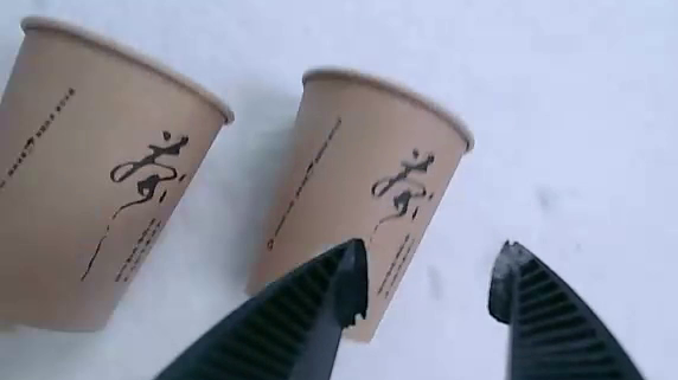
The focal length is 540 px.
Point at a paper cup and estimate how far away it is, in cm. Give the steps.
Position in the image: (109, 133)
Edges: (58, 328), (132, 51)
Size in the image = sqrt((132 - 58)^2 + (328 - 51)^2) = 287 px
Actual size ≈ 9.0 cm
Distance from the camera = focal length * actual size / size in the image = 540 * 9.0 / 287 = 16.9 cm
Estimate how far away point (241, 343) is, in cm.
9.5
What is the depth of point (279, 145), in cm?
24.5
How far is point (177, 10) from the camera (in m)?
0.24
